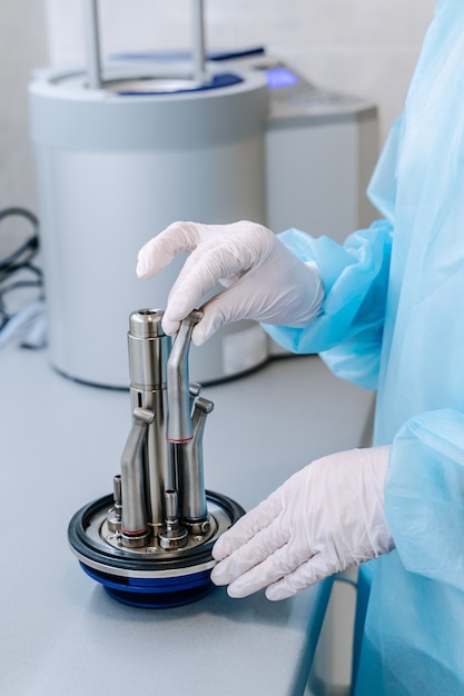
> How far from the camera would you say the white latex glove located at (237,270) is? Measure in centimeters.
I'd say 103.2 cm.
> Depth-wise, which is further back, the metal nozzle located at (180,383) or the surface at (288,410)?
Farther: the surface at (288,410)
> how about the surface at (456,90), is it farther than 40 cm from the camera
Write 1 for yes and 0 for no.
1
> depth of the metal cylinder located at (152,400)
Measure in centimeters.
100.4 cm from the camera.
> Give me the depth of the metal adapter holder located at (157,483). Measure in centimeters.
Approximately 101.9 cm.
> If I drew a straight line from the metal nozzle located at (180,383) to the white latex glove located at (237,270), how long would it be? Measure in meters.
I get 0.102 m.
